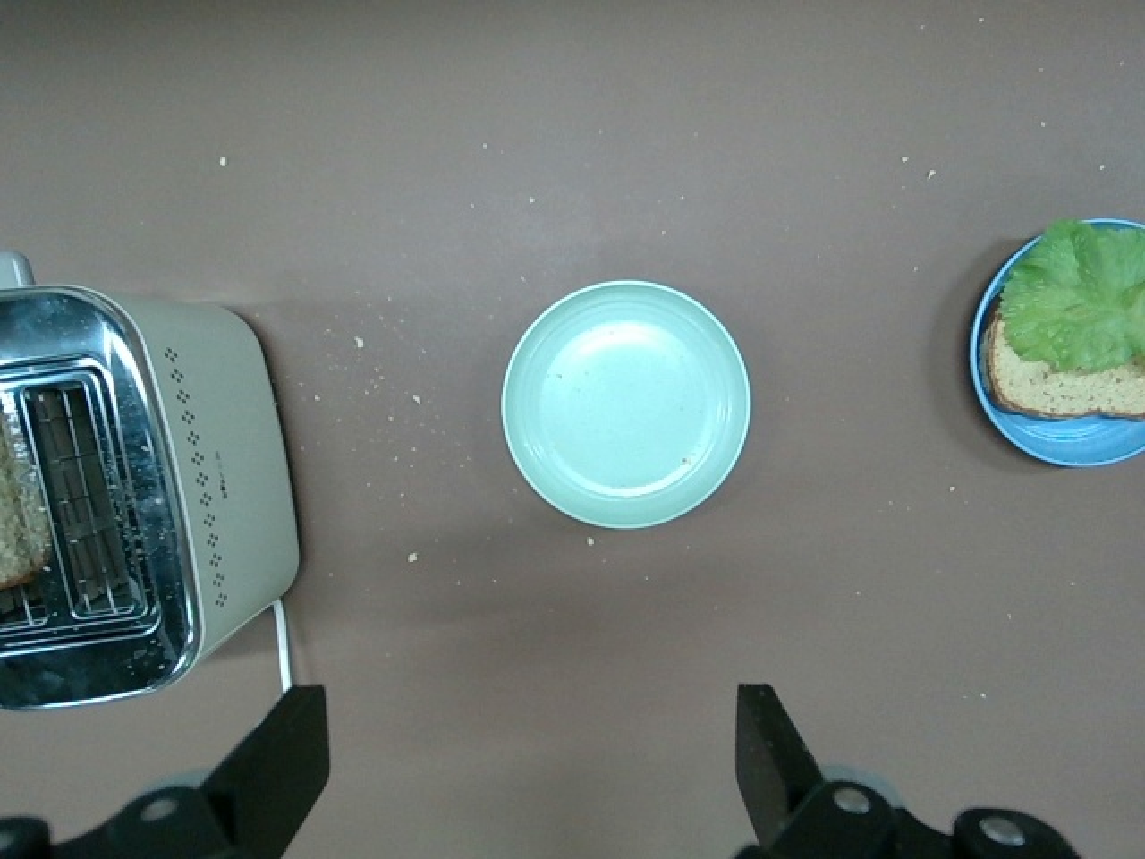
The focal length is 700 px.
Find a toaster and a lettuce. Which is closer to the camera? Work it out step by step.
Toaster: at (140, 419), depth ≈ 39.5 cm
Lettuce: at (1076, 290), depth ≈ 53.8 cm
Depths: 39.5 < 53.8
Answer: toaster
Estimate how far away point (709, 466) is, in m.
0.572
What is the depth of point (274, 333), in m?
0.567
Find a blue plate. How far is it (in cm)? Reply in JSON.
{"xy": [1079, 442], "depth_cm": 57.5}
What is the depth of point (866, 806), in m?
0.101
